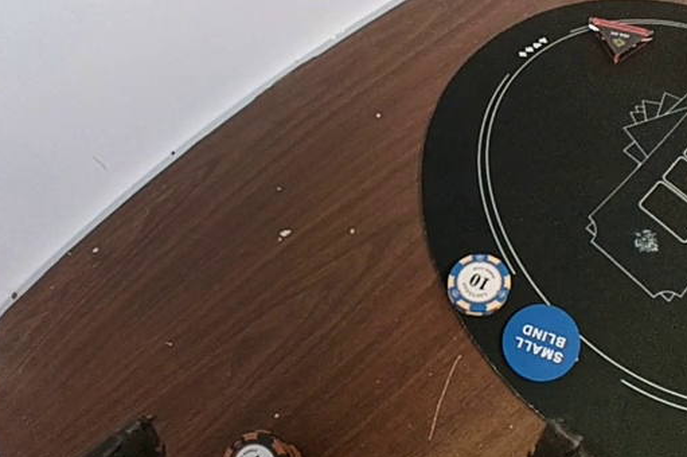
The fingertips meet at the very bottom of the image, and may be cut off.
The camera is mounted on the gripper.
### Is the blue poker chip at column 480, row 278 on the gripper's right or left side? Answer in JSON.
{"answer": "right"}

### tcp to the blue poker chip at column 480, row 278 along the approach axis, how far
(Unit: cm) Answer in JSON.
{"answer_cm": 17.3}

